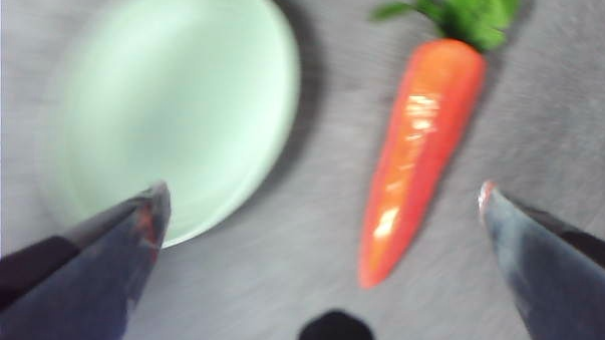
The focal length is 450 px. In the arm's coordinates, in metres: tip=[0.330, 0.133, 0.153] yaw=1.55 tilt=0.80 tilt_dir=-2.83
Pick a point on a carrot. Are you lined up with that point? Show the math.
Carrot: at (421, 142)
Where the gripper would land if lowered straight down: (395, 235)
Offset right in the image ≈ 0.018 m
Offset up in the image ≈ 0.045 m
Image right, in the arm's axes = (cos(yaw), sin(yaw)) = (cos(1.55), sin(1.55)) = (0.021, 1.000)
Image up, in the arm's axes = (-sin(yaw), cos(yaw)) = (-1.000, 0.021)
Move = offset right × image right + offset up × image up = 0.018 × (0.021, 1.000) + 0.045 × (-1.000, 0.021) = (-0.045, 0.019) m
Target = tip + move = (0.330, 0.133) + (-0.045, 0.019) = (0.285, 0.152) m
Length of the move = √((-0.045)² + 0.019²) = 0.049 m
Lined up (within 0.02 m)? 0.049 ≥ 0.02, so no
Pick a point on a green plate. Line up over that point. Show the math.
Green plate: at (176, 104)
Where the gripper would land if lowered straight down: (395, 235)
Offset right in the image ≈ -0.164 m
Offset up in the image ≈ 0.100 m
Image right, in the arm's axes = (cos(yaw), sin(yaw)) = (cos(1.55), sin(1.55)) = (0.021, 1.000)
Image up, in the arm's axes = (-sin(yaw), cos(yaw)) = (-1.000, 0.021)
Move = offset right × image right + offset up × image up = -0.164 × (0.021, 1.000) + 0.100 × (-1.000, 0.021) = (-0.103, -0.162) m
Target = tip + move = (0.330, 0.133) + (-0.103, -0.162) = (0.227, -0.029) m
Length of the move = √((-0.103)² + (-0.162)²) = 0.192 m
Lined up to begin with (within 0.02 m)? 0.192 ≥ 0.02, so no
